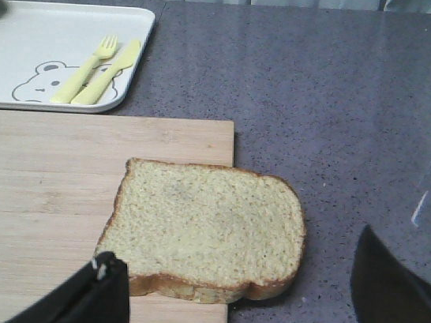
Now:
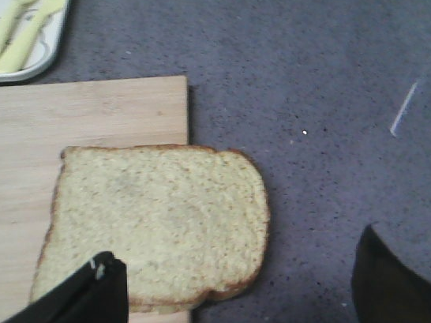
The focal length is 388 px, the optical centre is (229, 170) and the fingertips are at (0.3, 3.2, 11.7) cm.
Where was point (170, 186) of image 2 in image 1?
[218, 197]
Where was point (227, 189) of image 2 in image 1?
[268, 205]
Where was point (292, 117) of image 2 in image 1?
[325, 165]
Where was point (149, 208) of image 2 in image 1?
[199, 210]
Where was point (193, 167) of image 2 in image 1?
[238, 184]
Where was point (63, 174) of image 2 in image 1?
[127, 178]
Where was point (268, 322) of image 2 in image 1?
out of view
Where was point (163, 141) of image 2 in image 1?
[213, 163]
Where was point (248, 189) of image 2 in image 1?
[286, 208]
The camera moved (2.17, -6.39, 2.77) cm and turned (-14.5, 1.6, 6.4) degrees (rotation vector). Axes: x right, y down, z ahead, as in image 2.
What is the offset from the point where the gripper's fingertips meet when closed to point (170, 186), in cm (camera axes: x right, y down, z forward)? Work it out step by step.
Same point in image 1: (218, 197)
Lens distortion: small
Corrected for the turn = (218, 197) rotated by (14.5, -1.6, -6.4) degrees = (204, 100)
Parallax in y = 100 - 186 = -86 px
Pixels from centre = 100 - 170 = -70 px
Depth = (focal length · move down - pixels from centre · move ahead) / parallax = (388 · (-6.39) - (-70) · 2.77) / (-86) = (-2479.32 - (-193.9)) / (-86) = -2285.42 / (-86) = 26.6 cm
Right of the camera = (x - centre x) · depth / focal length = (170 - 229) · 26.6 / 388 = -4.0 cm
Down from the camera = (y - centre y) · depth / focal length = (186 - 170) · 26.6 / 388 = 1.1 cm
Offset = (right, down, depth) - fingertips = (-4.0, 1.1, 26.6) - (0.3, 3.2, 11.7) = (-4.3, -2.1, 14.9) cm
Between the fingers? no
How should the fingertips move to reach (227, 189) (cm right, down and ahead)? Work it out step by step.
Same point in image 1: (268, 205)
Lens distortion: small
Corrected for the turn = (268, 205) rotated by (14.5, -1.6, -6.4) degrees = (256, 102)
Parallax in y = 102 - 189 = -87 px
Pixels from centre = 102 - 170 = -68 px
Depth = (focal length · move down - pixels from centre · move ahead) / parallax = (388 · (-6.39) - (-68) · 2.77) / (-87) = (-2479.32 - (-188.36)) / (-87) = -2290.96 / (-87) = 26.3 cm
Right of the camera = (x - centre x) · depth / focal length = (227 - 229) · 26.3 / 388 = -0.1 cm
Down from the camera = (y - centre y) · depth / focal length = (189 - 170) · 26.3 / 388 = 1.3 cm
Offset = (right, down, depth) - fingertips = (-0.1, 1.3, 26.3) - (0.3, 3.2, 11.7) = (-0.4, -1.9, 14.6) cm
Between the fingers? no
